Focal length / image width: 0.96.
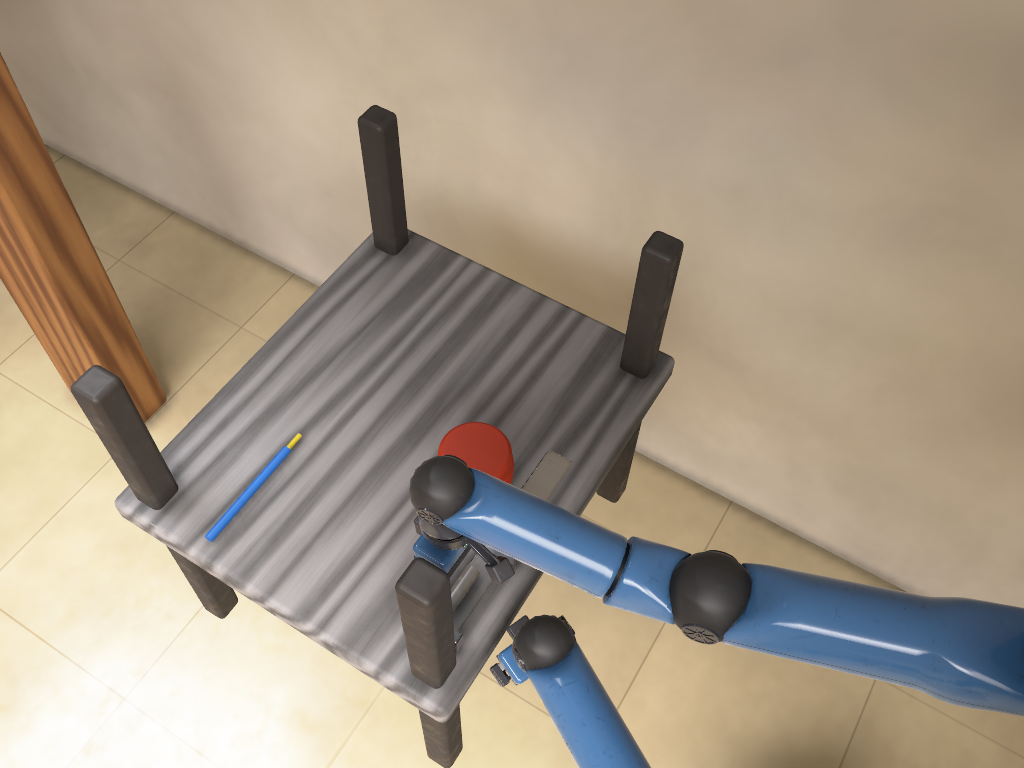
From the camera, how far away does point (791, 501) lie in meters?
2.261

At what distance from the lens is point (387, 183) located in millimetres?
1610

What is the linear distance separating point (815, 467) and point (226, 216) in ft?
5.629

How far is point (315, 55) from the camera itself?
6.692ft

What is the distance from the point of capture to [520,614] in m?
2.218

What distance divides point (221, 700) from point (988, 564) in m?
1.637

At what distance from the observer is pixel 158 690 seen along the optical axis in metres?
2.104

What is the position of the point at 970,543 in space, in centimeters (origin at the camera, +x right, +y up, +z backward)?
(94.4, -32.8, -202.3)

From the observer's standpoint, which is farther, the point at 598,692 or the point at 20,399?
the point at 20,399

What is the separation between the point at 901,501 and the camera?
6.713 feet

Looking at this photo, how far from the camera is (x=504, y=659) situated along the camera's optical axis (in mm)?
1321

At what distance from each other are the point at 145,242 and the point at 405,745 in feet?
5.356

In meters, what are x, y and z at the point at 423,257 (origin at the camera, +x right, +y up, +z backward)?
(-0.158, 0.225, -1.751)

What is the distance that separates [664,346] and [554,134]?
0.534m

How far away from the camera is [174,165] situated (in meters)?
2.707

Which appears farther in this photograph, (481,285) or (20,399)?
(20,399)

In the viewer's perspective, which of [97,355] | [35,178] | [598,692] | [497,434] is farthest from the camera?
[97,355]

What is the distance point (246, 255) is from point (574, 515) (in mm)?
1971

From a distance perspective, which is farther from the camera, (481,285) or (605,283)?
(605,283)

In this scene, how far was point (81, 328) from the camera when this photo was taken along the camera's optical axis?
6.975ft

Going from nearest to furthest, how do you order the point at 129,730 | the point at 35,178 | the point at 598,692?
the point at 598,692 → the point at 35,178 → the point at 129,730

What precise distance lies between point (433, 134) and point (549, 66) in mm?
379

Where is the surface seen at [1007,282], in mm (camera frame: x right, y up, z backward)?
(769, 158, -1526)
